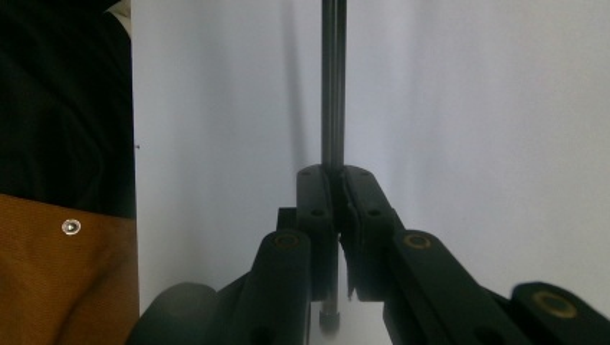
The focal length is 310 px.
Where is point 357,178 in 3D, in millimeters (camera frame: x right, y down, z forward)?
(16, 2, 93)

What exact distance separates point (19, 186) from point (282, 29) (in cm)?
19.8

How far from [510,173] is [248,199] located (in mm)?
139

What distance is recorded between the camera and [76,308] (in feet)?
0.729

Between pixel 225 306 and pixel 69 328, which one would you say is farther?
pixel 69 328

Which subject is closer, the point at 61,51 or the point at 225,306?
the point at 225,306

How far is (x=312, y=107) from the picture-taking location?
6.70 inches

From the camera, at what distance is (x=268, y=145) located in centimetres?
17.2

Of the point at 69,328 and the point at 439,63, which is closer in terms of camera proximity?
the point at 439,63

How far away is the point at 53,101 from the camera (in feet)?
0.724

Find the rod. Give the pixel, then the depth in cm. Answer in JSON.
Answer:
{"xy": [331, 86], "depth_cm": 8.2}

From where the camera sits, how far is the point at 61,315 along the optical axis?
0.215 metres

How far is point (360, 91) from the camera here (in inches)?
6.62

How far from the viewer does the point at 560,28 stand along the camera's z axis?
159 millimetres

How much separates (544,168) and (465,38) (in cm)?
7.9

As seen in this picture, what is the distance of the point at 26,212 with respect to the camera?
0.666 feet

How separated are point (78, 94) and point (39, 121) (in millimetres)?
39

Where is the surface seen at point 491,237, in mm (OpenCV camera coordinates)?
(97, 34, 161)
